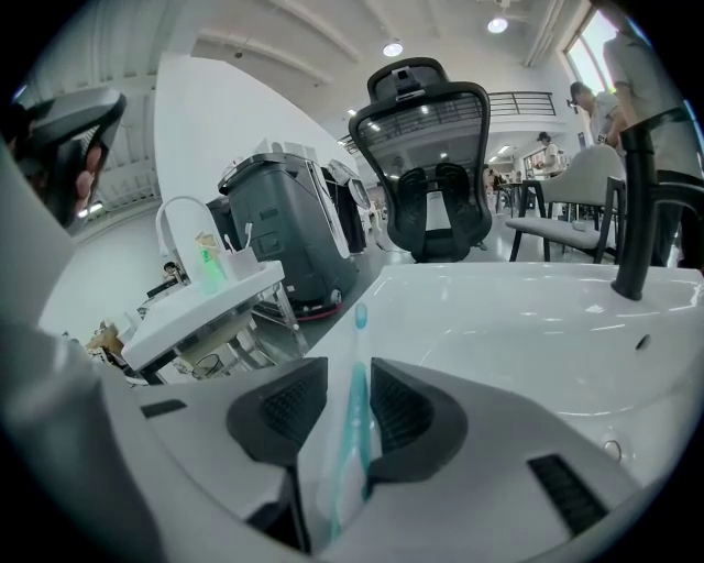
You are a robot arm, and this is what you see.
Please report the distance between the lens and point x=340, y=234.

Approx. 123.2 cm.

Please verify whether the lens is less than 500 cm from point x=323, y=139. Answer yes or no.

Yes.

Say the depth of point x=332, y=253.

Approx. 108.1 cm.

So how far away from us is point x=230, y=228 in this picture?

Approx. 108.9 cm.

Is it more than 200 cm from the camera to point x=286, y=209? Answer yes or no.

No.

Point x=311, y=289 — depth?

Approx. 96.8 cm.

